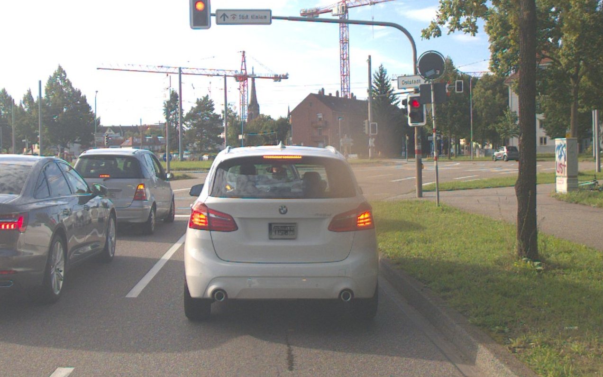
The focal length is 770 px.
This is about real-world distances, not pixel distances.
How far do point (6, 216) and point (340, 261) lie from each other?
304cm

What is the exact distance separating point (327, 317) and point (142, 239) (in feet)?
23.0

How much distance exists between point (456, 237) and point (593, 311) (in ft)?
17.4

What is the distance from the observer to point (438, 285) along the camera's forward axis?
26.3ft

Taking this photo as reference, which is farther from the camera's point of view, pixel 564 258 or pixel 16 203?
pixel 564 258

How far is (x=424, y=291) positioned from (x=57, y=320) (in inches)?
141

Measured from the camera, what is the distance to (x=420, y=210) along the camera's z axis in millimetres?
17173

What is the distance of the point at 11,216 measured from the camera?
6.96 m

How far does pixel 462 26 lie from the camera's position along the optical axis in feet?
35.3

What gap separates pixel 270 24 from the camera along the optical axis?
2396 centimetres

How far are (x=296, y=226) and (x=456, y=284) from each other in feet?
7.26

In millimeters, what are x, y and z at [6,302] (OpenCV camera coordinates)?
(-2705, 997, 6978)

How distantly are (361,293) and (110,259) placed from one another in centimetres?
507

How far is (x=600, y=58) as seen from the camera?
116ft

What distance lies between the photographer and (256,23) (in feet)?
78.4

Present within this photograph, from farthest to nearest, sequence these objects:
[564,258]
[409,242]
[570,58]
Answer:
[570,58] > [409,242] > [564,258]

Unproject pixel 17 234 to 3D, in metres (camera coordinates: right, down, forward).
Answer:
(-2.61, 0.40, 6.97)

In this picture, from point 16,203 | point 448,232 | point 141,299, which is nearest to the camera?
point 16,203

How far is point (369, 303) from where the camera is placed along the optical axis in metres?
6.85

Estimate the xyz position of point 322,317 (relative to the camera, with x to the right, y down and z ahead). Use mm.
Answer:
(182, 1095, 6909)

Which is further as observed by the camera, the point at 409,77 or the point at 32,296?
the point at 409,77

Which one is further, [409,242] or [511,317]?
[409,242]

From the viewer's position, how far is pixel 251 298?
21.2 ft
